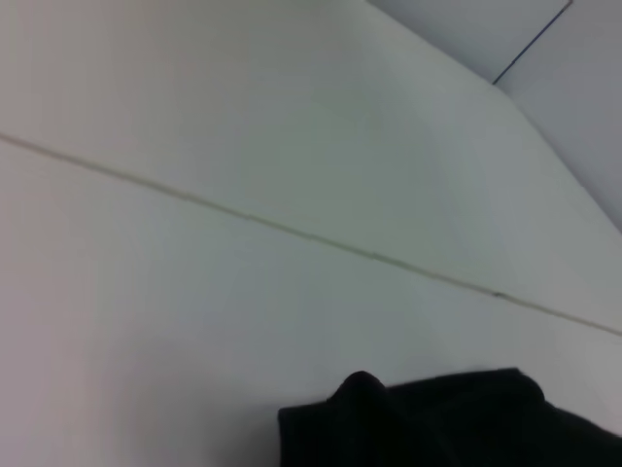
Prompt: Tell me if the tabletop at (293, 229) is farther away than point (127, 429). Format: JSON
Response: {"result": true}

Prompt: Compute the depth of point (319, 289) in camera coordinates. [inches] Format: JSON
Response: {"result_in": 12.2}

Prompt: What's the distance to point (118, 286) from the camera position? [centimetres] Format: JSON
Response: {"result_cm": 23.2}

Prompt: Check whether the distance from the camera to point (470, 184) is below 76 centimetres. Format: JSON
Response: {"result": true}

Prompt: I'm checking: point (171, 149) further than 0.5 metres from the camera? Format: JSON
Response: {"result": false}

